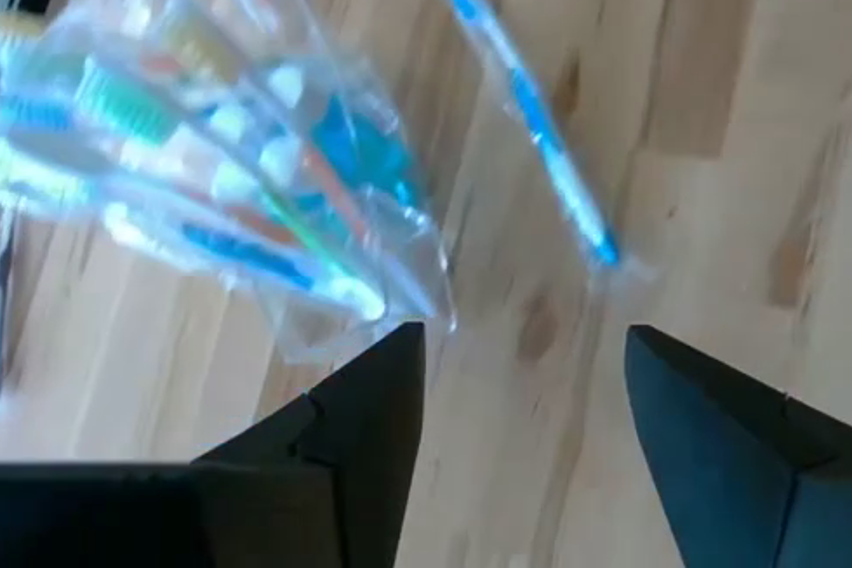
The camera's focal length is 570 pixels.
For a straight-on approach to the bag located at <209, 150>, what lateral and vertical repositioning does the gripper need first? Left: 10.3 centimetres and up: 2.4 centimetres
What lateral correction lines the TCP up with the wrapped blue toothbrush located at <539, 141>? Right: 2.5 centimetres
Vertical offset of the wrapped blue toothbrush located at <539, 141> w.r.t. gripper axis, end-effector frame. Up: 1.3 centimetres
